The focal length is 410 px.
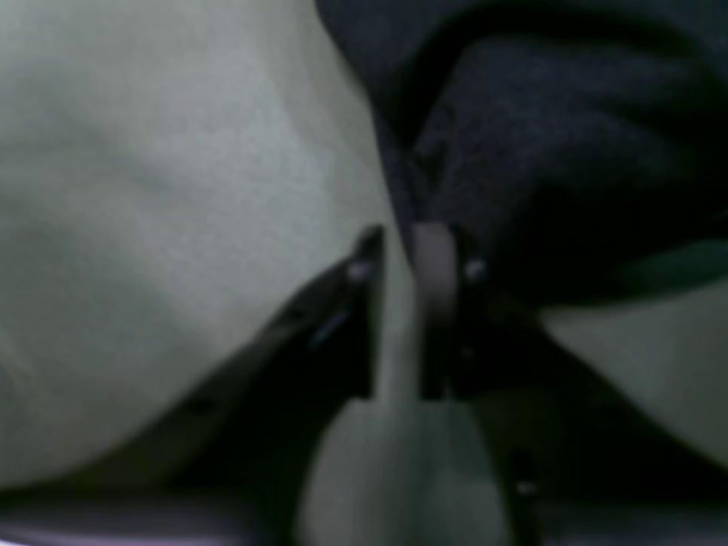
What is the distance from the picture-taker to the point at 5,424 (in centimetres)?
13.4

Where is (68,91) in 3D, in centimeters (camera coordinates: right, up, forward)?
(-11.4, 7.0, 17.1)

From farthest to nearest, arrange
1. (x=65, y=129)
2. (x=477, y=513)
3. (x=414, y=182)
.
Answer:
1. (x=65, y=129)
2. (x=414, y=182)
3. (x=477, y=513)

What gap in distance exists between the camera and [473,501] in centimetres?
11.3

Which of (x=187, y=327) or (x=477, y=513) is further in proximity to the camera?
(x=187, y=327)

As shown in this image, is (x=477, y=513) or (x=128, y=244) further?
(x=128, y=244)

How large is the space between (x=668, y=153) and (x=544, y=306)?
0.059 metres

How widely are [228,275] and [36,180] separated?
3.25 inches

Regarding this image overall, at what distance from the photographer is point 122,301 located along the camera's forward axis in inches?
5.59

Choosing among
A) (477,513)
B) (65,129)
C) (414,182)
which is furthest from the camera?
(65,129)

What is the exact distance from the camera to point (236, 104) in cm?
16.3

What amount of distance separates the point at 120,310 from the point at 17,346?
0.034 m

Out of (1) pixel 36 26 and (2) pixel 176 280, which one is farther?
(1) pixel 36 26

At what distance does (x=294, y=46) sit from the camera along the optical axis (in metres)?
0.168

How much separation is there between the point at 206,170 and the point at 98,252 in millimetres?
45

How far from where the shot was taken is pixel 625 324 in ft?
0.392

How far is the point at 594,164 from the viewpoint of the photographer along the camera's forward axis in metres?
0.109

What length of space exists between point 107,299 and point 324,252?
72 millimetres

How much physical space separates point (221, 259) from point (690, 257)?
0.154 meters

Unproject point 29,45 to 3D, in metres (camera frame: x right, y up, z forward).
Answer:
(-0.136, 0.093, 0.181)

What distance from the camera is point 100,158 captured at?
6.31 inches

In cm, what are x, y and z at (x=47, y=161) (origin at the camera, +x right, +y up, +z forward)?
(-11.5, 4.1, 16.2)

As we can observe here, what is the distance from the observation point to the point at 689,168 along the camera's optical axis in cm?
11.5
